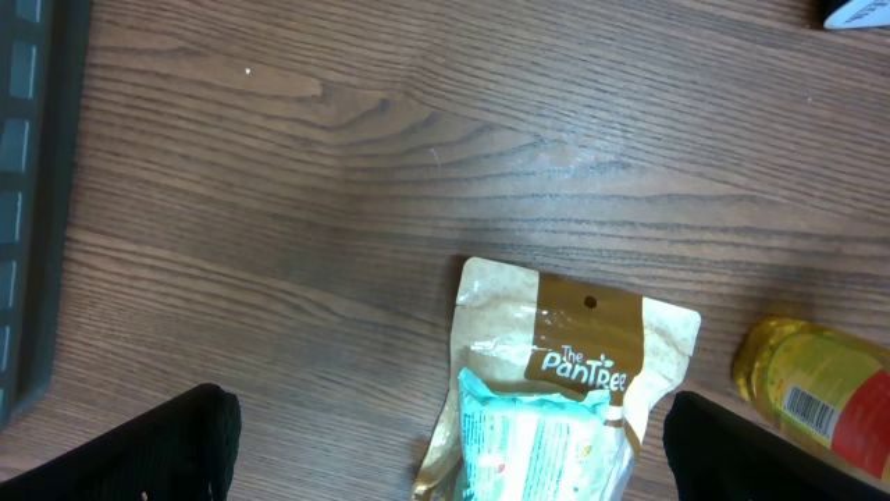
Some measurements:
Suppose the frame gets spun around a half turn. Would the green wipes packet near (x=533, y=436) then be to the left or right of the bottle near (x=811, y=376)?
right
A pointer held at the bottle near (x=811, y=376) should indicate the green wipes packet near (x=533, y=436). Which way in the image does it aim horizontally, left or right?
left
